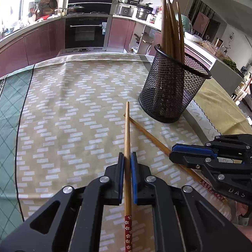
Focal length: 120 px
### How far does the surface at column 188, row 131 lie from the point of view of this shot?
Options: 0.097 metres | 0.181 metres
0.181 metres

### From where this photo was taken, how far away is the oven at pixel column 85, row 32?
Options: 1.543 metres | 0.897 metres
1.543 metres

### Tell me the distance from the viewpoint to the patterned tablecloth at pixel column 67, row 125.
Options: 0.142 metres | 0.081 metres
0.142 metres

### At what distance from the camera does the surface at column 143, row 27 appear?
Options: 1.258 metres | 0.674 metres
1.258 metres

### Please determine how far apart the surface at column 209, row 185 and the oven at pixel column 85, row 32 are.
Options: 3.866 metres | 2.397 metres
2.397 metres

